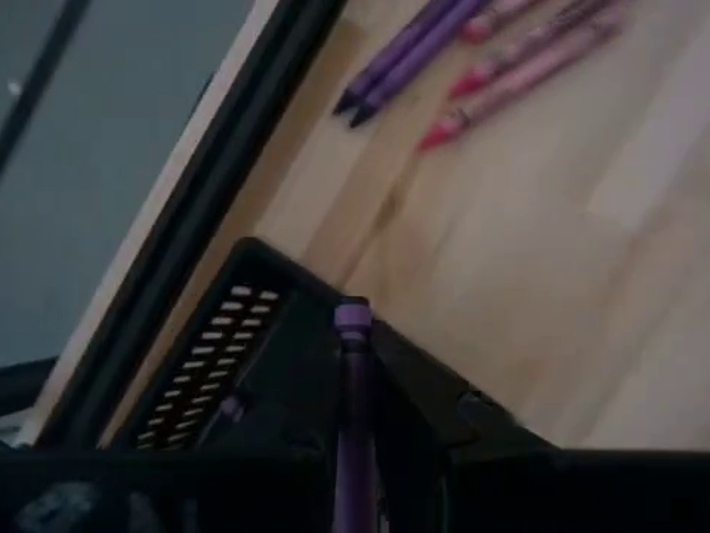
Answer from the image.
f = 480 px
Q1. Estimate the distance between the camera and the spot at pixel x=401, y=114.
A1. Approximately 20.9 centimeters

Q2. Locate a purple crayon and estimate the distance from the camera (centimetres). (Use N/A if it's out of view.)
A2. x=354, y=388, 9.0 centimeters

